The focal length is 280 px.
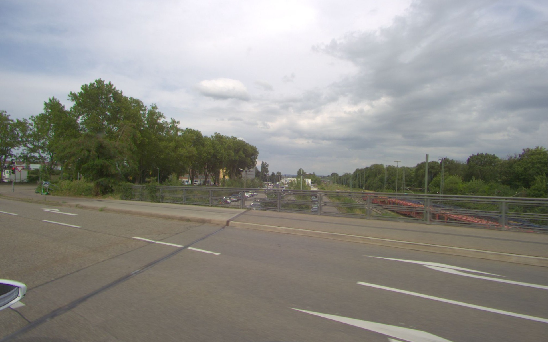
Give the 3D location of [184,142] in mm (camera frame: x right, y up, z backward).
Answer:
(-24657, 8857, -76801)

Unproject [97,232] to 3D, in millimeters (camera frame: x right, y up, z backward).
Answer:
(-5191, -1591, -8220)

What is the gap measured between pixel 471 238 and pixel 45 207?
64.1ft

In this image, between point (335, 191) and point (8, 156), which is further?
point (8, 156)

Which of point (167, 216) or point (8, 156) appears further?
point (8, 156)

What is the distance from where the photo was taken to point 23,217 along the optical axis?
11.3 m

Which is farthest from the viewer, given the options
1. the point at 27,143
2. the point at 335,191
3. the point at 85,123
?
the point at 27,143

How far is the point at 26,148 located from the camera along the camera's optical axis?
6419cm

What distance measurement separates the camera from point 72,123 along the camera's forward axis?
51.4 m

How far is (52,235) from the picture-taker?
7.57 meters

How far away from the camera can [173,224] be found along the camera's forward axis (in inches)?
401

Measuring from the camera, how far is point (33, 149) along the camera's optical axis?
6482 centimetres

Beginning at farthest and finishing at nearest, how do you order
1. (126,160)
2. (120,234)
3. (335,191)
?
1. (126,160)
2. (335,191)
3. (120,234)

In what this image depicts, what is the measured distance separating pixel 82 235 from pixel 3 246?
1.60m

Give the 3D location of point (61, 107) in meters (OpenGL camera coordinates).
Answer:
(-38.85, 12.05, -51.21)

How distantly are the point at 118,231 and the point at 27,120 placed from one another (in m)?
78.0

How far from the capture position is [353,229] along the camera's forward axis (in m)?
8.92

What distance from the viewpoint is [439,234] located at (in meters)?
8.12

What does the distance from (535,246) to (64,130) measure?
64.1m

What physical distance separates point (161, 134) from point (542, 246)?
72196mm

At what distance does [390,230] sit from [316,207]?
12.6 ft

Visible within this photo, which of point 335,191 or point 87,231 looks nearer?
point 87,231

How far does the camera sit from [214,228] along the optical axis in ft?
31.1
